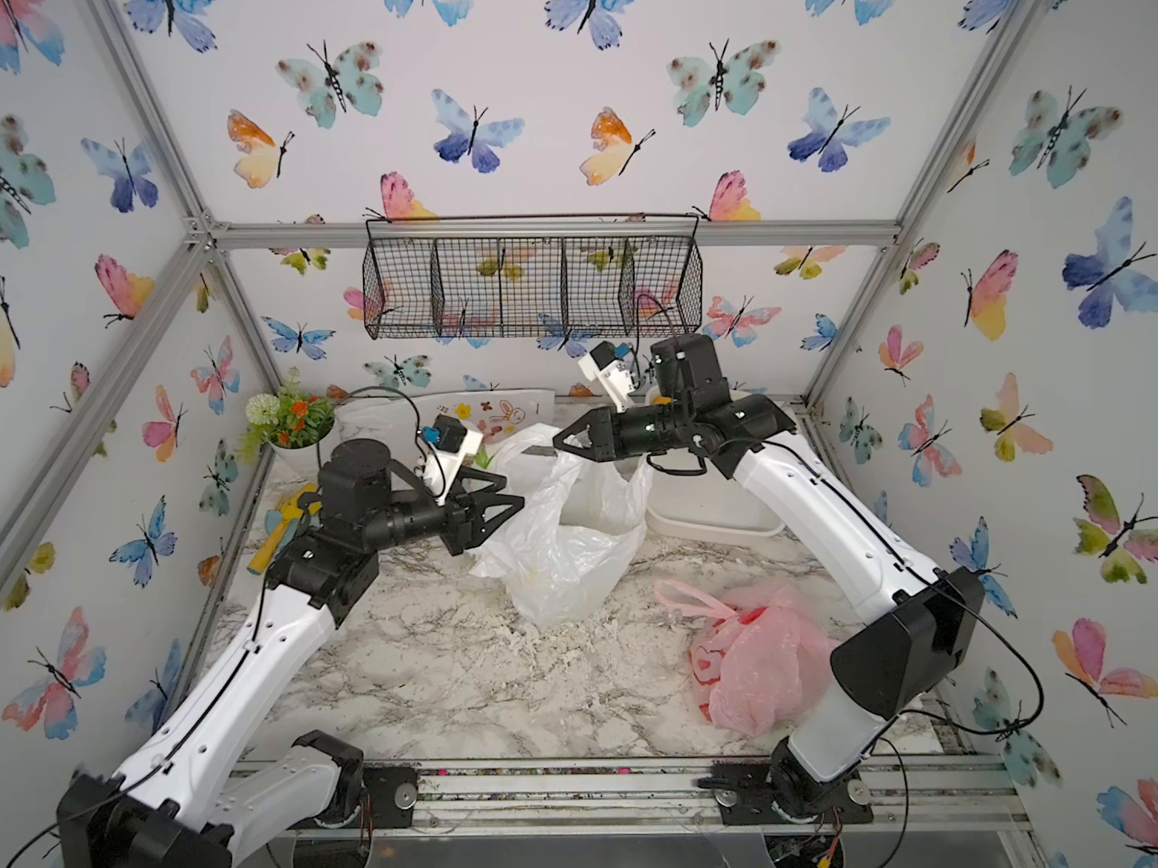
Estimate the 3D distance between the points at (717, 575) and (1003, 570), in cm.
38.6
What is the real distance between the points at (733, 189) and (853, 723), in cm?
79.6
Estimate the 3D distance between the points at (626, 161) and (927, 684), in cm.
79.9
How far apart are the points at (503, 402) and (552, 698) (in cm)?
58.1
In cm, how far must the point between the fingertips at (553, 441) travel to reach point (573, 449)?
3.8
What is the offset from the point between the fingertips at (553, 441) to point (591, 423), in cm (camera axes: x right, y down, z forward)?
4.4, -2.2, -4.8
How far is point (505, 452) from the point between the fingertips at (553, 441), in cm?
7.1
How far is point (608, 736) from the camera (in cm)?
80.7
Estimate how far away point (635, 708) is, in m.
0.830
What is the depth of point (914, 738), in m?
0.806
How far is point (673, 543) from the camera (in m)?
1.011
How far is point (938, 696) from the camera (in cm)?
88.0
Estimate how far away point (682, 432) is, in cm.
59.4
